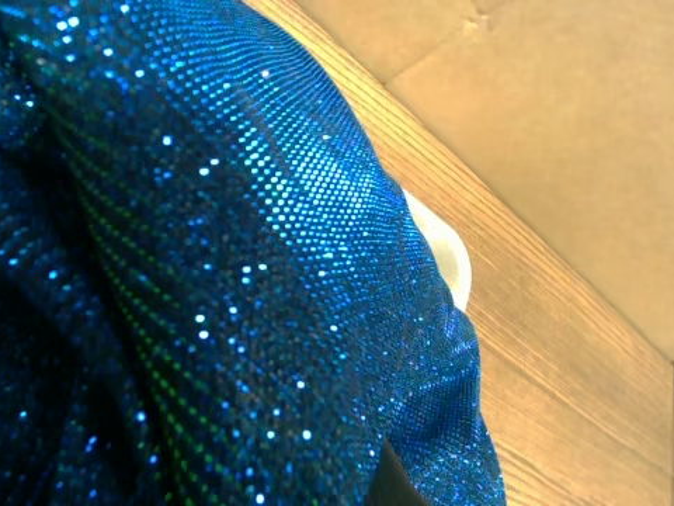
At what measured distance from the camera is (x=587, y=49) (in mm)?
374

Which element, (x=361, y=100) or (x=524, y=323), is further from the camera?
(x=524, y=323)

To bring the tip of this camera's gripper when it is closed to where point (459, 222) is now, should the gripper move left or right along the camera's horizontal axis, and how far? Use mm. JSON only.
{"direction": "right", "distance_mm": 136}

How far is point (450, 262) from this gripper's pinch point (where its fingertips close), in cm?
18.0

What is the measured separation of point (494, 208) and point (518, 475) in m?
0.284

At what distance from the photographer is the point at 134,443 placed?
0.057 metres

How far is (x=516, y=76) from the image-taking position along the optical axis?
0.410 metres

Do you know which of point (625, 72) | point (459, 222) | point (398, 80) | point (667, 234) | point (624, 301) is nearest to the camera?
point (625, 72)

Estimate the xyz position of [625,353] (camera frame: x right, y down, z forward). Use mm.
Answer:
(406, 142, 670)

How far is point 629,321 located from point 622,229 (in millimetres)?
227

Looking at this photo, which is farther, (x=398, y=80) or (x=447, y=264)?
(x=398, y=80)

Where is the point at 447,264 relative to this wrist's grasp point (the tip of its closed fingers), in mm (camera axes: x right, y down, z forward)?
(69, -27, 163)

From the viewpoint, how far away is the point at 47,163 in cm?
6.4

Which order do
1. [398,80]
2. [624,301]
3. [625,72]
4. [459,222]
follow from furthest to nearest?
[624,301]
[459,222]
[398,80]
[625,72]

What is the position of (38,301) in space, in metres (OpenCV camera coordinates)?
(-0.041, 0.007, 0.059)

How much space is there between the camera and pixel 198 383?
5.9 centimetres

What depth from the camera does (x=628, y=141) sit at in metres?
0.436

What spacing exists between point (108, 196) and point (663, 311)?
76.3cm

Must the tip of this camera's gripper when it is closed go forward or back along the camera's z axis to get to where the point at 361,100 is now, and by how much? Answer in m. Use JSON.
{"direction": "forward", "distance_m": 0.335}

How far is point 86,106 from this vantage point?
6.2cm

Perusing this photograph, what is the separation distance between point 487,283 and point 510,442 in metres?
0.164

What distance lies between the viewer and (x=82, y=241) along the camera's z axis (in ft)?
0.208

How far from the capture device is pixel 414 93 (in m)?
0.453

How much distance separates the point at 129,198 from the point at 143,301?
15 mm

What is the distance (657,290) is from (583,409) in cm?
18.7

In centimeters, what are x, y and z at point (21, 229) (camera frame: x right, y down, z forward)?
(-4.4, -0.3, 6.0)

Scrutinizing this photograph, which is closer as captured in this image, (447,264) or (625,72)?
(447,264)
